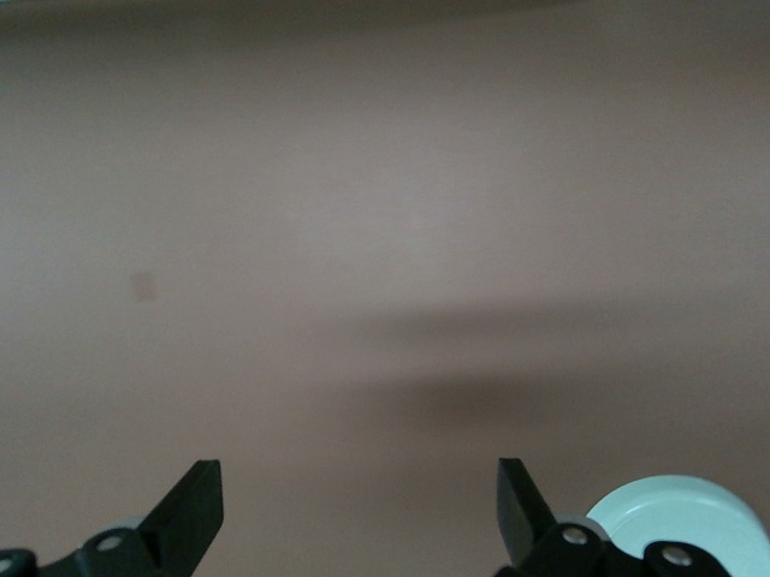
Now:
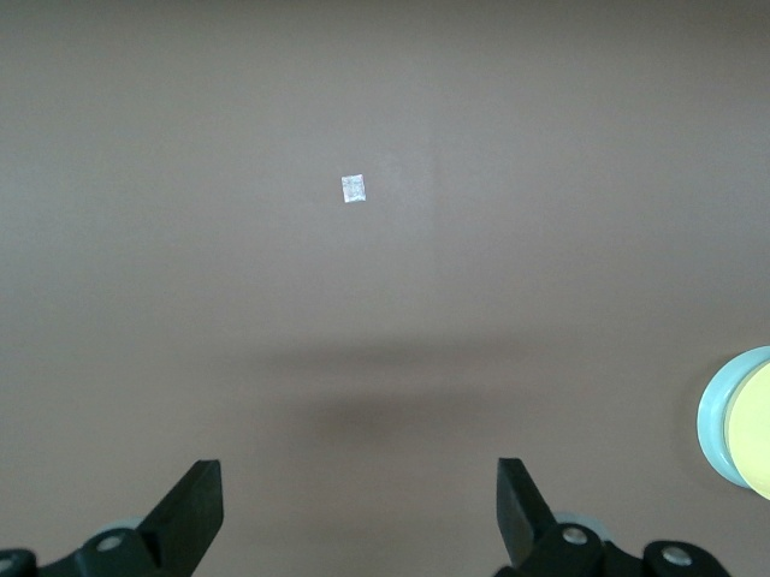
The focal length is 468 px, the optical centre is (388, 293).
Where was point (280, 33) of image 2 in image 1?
[48, 129]
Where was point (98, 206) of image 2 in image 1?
out of view
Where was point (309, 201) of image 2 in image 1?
[92, 313]
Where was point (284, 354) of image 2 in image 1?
[79, 478]
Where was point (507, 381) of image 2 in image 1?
[323, 517]
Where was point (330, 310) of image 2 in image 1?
[123, 432]
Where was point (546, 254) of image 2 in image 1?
[358, 371]
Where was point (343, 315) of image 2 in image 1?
[137, 438]
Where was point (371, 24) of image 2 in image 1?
[142, 114]
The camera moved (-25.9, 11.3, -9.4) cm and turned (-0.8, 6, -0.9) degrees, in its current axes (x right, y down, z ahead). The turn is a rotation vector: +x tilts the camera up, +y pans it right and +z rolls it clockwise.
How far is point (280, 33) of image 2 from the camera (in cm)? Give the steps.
Match in image 1: (48, 129)
Lens distortion: small
Without the rotation = (48, 129) rotated by (0.8, -6, 0.9) degrees = (-33, 100)
Shift in x = -33 - 280 = -313 px
Pixels from centre = -33 - 388 = -421 px
Depth = (focal length * move right - pixels from centre * move ahead) / shift = (468 * (-25.9) - (-421) * (-9.4)) / (-313) = (-12121.2 - 3957.4) / (-313) = -16078.6 / (-313) = 51.4 cm
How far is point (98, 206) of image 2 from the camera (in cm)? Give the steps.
Match in image 1: out of view, so can't triangulate
Depth ~ 53.0 cm
